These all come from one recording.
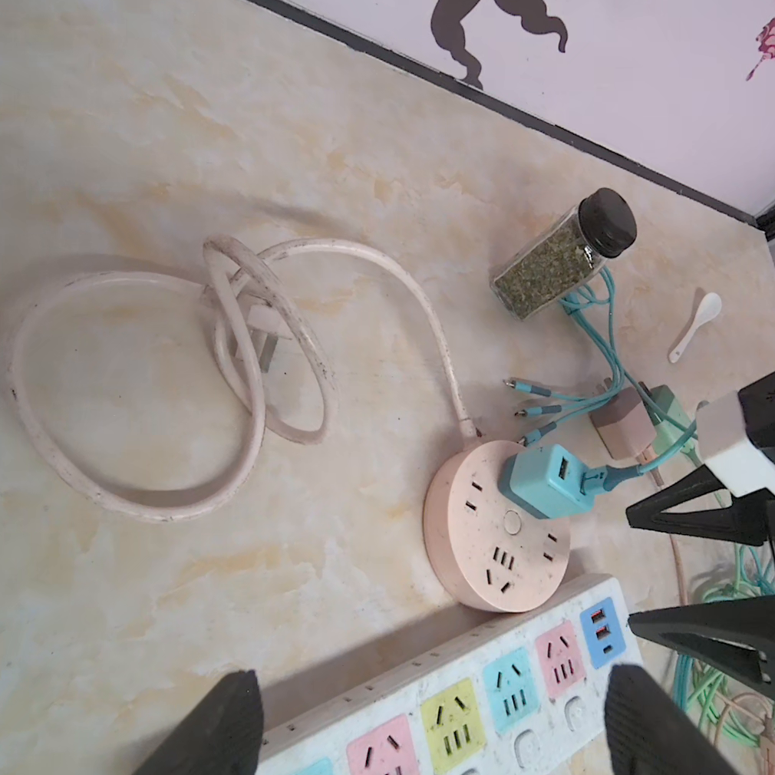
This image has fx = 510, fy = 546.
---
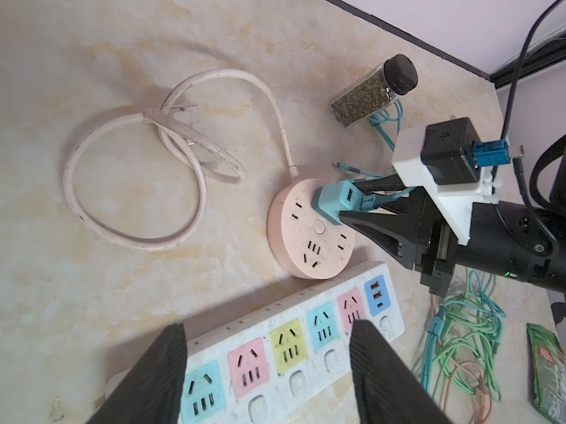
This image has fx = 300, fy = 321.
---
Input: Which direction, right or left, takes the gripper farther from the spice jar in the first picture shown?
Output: left
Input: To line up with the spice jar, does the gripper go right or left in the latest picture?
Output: right
